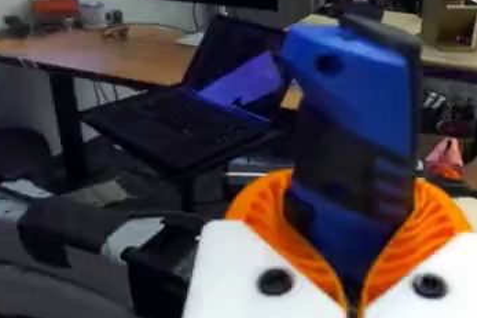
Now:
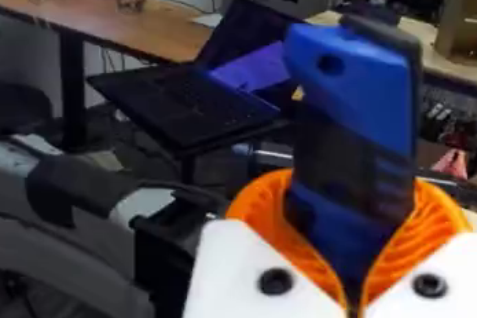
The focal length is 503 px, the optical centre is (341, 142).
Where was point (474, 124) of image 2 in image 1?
[470, 108]
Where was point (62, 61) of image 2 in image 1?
[55, 99]
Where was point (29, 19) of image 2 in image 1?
[16, 62]
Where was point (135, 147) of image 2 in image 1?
[138, 174]
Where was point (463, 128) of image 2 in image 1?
[460, 114]
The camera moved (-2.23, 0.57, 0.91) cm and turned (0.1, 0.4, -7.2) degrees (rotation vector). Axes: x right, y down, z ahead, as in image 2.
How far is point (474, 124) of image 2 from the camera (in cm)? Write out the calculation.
Match in image 1: (470, 108)
Lens distortion: small
Corrected for the turn = (470, 108) rotated by (-0.1, -0.4, 7.2) degrees = (469, 125)
Disparity in x = 469 - 474 = -5 px, too small to triangulate
Estimated depth ≈ 283.4 cm
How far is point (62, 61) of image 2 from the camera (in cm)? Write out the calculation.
Match in image 1: (55, 99)
Lens distortion: small
Corrected for the turn = (55, 99) rotated by (-0.1, -0.4, 7.2) degrees = (58, 64)
Disparity in x = 58 - 62 = -4 px, too small to triangulate
Estimated depth ≈ 206.4 cm
